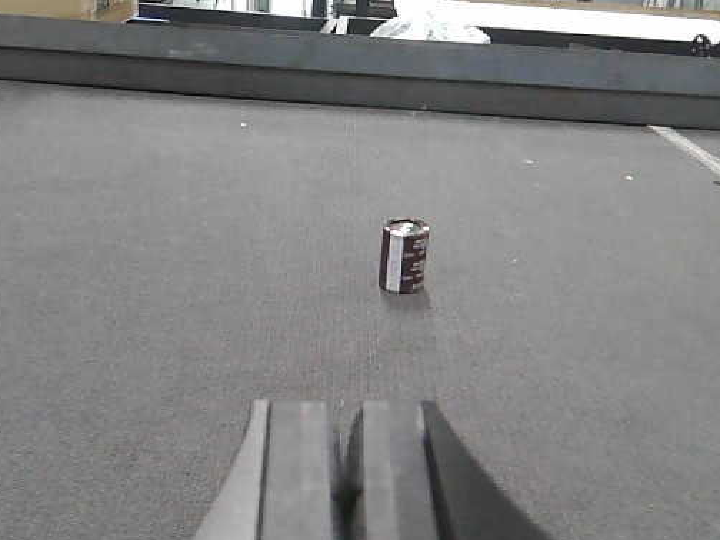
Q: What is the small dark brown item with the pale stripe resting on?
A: It is standing on the grey textured surface.
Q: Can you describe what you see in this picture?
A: A small dark brown can-like part with a pale stripe stands on a grey textured surface in front of a gripper, with a dark raised edge and some clutter behind it.
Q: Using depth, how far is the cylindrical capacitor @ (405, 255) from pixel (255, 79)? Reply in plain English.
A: Between the cylindrical capacitor @ (405, 255) and pixel (255, 79), the distance is 490mm.
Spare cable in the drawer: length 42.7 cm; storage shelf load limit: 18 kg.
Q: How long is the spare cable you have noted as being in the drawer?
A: 42.7 cm
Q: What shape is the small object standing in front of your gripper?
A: A short, upright cylinder.
